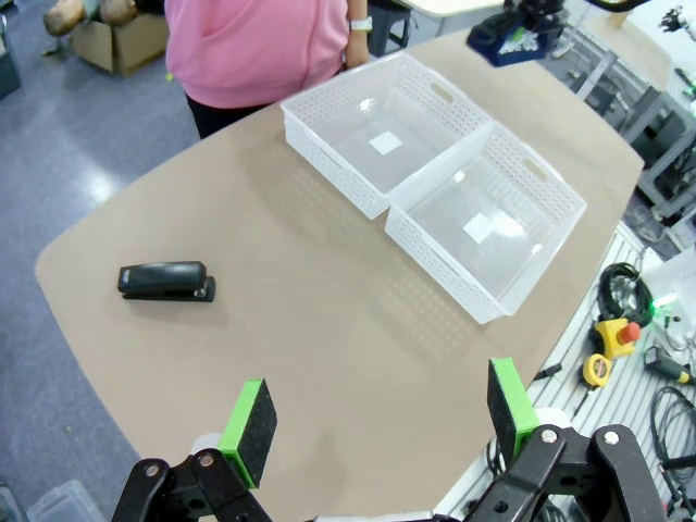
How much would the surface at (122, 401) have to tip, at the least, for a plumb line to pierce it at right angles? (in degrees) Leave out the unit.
0
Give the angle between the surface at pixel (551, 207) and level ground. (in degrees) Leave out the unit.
80
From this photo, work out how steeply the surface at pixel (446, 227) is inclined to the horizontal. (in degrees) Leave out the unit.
0
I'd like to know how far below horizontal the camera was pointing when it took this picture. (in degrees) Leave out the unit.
61
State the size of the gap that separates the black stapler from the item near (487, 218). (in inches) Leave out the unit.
9.2
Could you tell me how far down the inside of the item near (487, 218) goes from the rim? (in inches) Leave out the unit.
2.8
